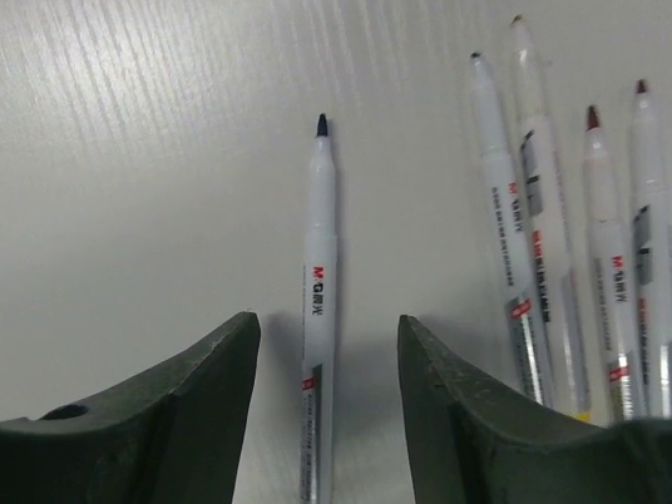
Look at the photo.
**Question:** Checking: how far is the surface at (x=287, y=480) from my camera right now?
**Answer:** 167 mm.

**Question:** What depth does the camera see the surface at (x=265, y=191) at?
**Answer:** 153 mm.

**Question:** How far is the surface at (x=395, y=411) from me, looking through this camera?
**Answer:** 162 mm.

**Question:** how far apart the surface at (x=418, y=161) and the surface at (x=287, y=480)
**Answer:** 116 mm.

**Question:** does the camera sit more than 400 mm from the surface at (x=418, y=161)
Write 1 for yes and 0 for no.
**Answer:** 0

